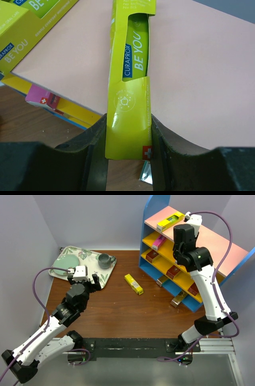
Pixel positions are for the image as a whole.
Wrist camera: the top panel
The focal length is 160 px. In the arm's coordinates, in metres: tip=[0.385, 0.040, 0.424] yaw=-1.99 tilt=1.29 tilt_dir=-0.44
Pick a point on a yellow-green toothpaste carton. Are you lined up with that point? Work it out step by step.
Yellow-green toothpaste carton: pixel (129, 79)
Spot straight below the gripper: (129, 116)
Gap right in the image ≈ -0.001 m
Gap up in the image ≈ 0.018 m
Image right, in the arm's axes = (cos(yaw), sin(yaw)) = (cos(-1.99), sin(-1.99)) = (-0.407, -0.913)
Image up, in the arm's axes = (-sin(yaw), cos(yaw)) = (0.913, -0.407)
Move = gap right × image right + gap up × image up = -0.001 × (-0.407, -0.913) + 0.018 × (0.913, -0.407) = (0.017, -0.006) m
Goal = tip + move = (0.385, 0.040) + (0.017, -0.006) = (0.402, 0.034) m
Length of the move = √(0.017² + (-0.006)²) = 0.018 m
Lined up (within 0.02 m)? 0.018 < 0.02, so yes
